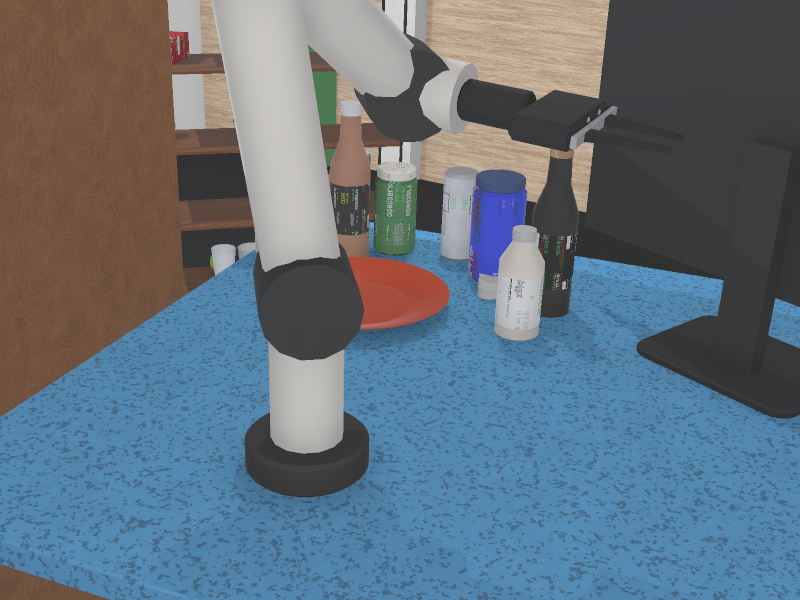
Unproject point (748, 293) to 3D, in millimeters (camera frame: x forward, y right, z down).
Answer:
(1192, 404, -8)

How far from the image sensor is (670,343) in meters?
1.286

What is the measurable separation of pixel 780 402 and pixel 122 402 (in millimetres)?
733

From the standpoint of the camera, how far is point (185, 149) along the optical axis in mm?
2745

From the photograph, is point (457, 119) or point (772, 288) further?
point (772, 288)

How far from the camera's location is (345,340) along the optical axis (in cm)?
92.3

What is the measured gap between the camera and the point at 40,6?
1.421 metres

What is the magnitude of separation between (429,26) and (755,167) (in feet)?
11.458

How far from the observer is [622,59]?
4.227 feet

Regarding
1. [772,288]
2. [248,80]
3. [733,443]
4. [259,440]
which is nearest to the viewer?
[248,80]

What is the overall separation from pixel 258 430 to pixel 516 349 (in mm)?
393

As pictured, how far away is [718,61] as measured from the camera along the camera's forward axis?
1182 mm

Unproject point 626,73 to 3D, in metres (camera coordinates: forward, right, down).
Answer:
(1.289, 0.284, -0.284)

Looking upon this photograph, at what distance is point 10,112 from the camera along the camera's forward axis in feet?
4.602

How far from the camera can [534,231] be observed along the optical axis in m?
1.265

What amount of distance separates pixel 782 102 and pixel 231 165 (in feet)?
12.949

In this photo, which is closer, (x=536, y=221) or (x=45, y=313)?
(x=536, y=221)

